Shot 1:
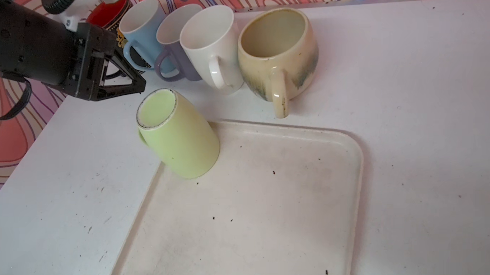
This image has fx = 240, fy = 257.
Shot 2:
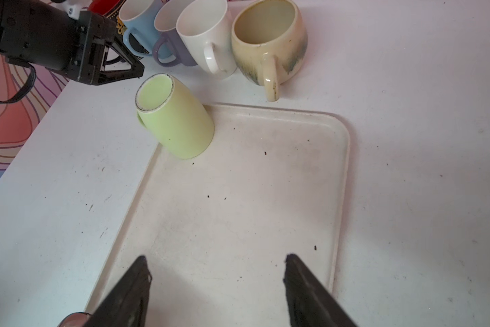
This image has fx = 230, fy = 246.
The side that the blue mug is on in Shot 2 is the left.
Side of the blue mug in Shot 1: left.
